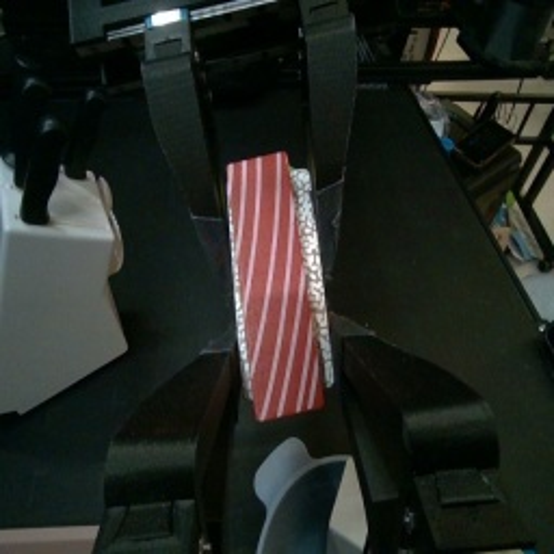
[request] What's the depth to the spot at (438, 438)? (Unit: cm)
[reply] 7.2
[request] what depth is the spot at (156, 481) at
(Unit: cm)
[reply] 6.9
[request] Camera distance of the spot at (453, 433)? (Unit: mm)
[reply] 72
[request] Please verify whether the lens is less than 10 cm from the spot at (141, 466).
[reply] yes
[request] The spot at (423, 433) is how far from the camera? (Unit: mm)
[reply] 72
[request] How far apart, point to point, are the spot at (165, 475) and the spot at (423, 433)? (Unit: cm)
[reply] 5.5
